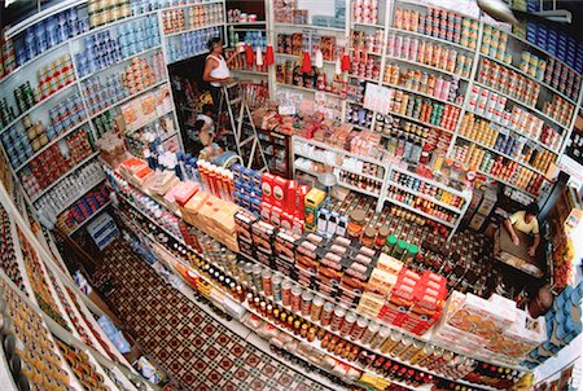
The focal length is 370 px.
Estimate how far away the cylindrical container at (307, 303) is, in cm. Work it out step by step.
Endpoints: (308, 291), (303, 315)
True size ≈ 24.7 cm
Size in pixels = √((308 - 303)² + (315 - 291)²) = 25 px
Depth = focal length × true size / size in pixels = 370 × 24.7 / 25 = 365.6 cm
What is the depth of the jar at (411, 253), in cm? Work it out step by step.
Endpoints: (415, 244), (405, 263)
True size ≈ 20.8 cm
Size in pixels = √((415 - 405)² + (263 - 244)²) = 21 px
Depth = focal length × true size / size in pixels = 370 × 20.8 / 21 = 366.5 cm
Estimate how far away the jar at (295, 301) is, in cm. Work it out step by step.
Endpoints: (295, 286), (295, 312)
True size ≈ 27.2 cm
Size in pixels = 312 - 286 = 26 px
Depth = focal length × true size / size in pixels = 370 × 27.2 / 26 = 387.1 cm
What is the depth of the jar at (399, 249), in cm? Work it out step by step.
Endpoints: (404, 239), (395, 258)
True size ≈ 19.9 cm
Size in pixels = √((404 - 395)² + (258 - 239)²) = 21 px
Depth = focal length × true size / size in pixels = 370 × 19.9 / 21 = 350.6 cm
